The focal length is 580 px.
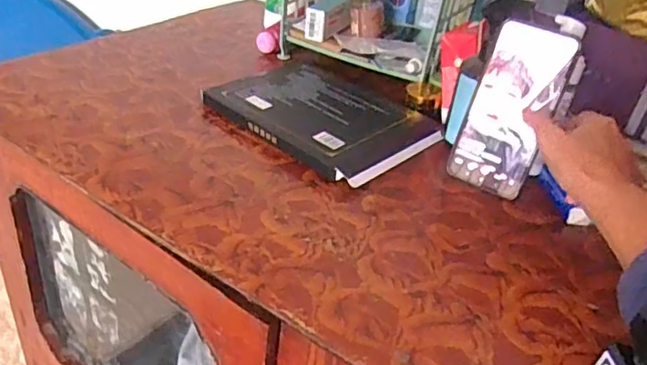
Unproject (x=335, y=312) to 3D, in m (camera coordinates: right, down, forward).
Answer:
(0.009, 0.096, 0.428)

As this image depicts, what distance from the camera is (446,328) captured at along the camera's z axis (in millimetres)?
426

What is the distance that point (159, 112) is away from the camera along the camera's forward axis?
0.633 metres

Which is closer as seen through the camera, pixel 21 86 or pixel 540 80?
pixel 540 80

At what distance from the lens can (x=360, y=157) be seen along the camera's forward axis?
577 mm

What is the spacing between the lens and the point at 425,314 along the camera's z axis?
1.425 ft

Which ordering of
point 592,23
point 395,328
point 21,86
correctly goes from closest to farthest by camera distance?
point 395,328 < point 592,23 < point 21,86

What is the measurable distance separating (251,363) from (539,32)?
0.388 metres

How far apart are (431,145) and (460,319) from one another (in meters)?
0.241

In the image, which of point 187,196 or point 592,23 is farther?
point 592,23

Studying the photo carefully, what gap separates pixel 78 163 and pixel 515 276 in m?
0.405

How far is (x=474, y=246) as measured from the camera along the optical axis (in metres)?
0.503

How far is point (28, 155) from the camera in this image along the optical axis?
569mm

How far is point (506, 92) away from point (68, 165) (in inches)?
16.38

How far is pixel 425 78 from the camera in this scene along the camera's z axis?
700mm

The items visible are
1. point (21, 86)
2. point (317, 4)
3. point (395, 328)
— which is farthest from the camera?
point (317, 4)

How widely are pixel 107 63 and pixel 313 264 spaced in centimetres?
42.5

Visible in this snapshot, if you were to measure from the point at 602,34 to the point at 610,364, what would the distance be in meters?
0.346

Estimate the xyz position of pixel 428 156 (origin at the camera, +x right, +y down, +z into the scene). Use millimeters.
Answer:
(111, -27, 614)

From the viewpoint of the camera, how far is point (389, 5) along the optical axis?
815mm

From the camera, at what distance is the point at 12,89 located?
0.639 metres

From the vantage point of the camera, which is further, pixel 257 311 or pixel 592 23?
pixel 592 23

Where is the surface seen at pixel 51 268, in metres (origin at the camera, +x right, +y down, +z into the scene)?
(-0.334, 0.106, 0.714)
